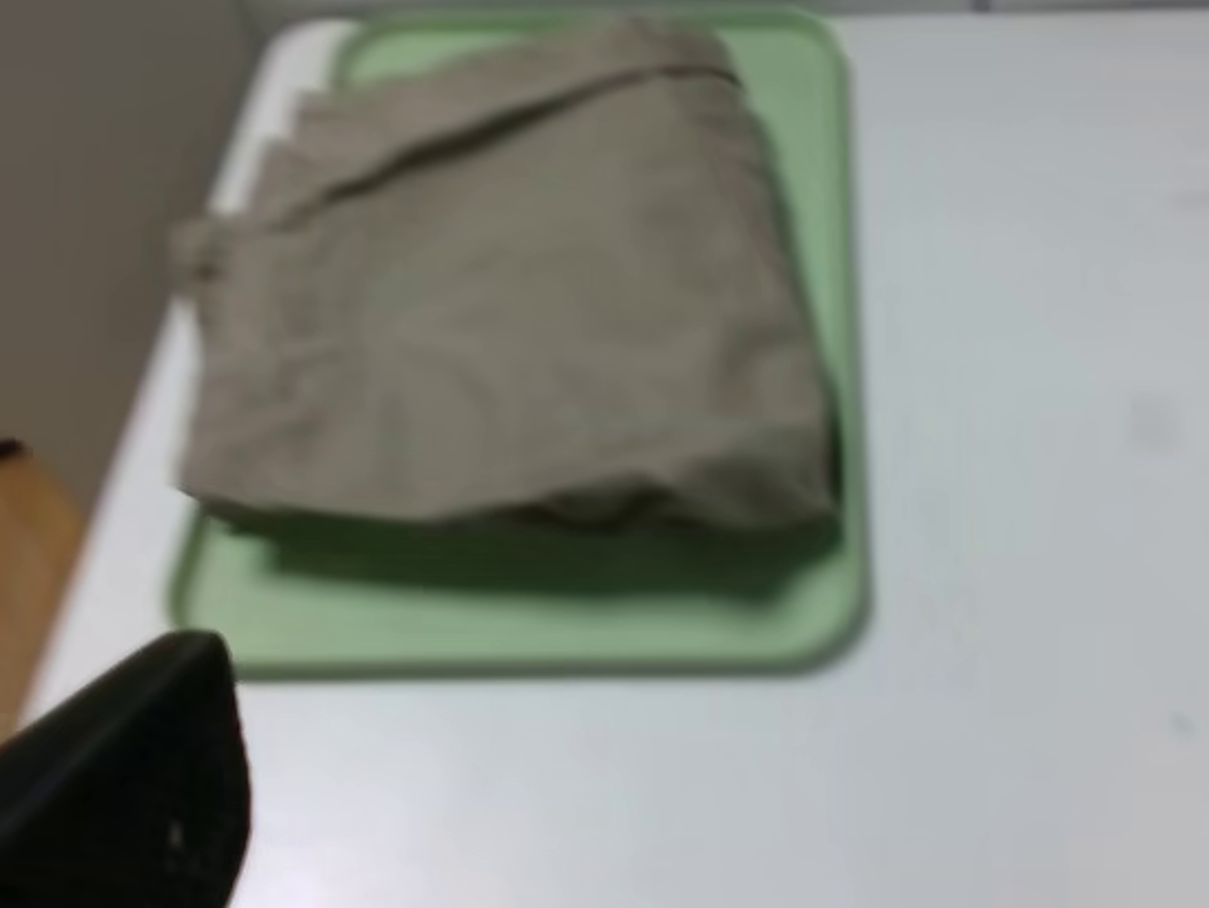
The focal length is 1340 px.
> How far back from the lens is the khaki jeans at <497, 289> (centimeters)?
Approximately 56.0 cm
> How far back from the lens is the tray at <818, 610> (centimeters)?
Approximately 50.2 cm
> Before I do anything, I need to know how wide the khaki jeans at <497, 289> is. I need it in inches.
Approximately 10.2 in
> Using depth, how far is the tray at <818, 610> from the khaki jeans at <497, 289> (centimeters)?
Approximately 18.7 cm
